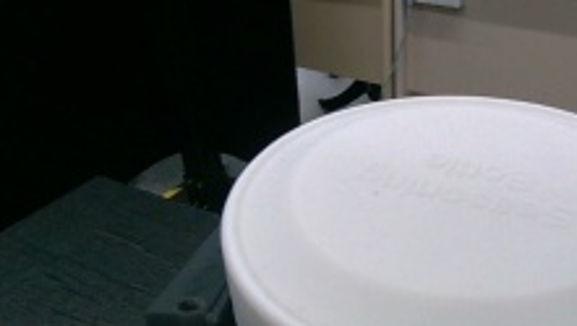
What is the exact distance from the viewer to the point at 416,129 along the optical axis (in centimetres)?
8.9

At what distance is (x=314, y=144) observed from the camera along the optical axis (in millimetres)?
87

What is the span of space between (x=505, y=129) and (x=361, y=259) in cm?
3.7

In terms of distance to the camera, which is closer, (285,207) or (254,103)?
(285,207)

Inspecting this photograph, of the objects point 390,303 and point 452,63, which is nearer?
point 390,303

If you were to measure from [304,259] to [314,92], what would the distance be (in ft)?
8.002

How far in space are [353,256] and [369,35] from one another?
5.507 ft

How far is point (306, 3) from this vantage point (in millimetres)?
1749

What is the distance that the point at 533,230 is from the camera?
2.57 inches

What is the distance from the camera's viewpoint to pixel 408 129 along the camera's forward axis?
8.9 cm

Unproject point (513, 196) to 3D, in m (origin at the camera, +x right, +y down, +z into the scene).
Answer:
(0.030, 0.004, 0.071)

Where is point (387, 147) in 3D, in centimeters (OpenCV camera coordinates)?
(1.5, -0.2, 8.5)

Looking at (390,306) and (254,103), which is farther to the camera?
(254,103)

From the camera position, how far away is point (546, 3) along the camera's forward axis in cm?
138.0

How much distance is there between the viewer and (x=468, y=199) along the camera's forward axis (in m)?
0.072

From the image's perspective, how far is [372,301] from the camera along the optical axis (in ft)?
0.194

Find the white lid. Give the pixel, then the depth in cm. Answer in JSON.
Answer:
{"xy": [476, 217], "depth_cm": 6.9}
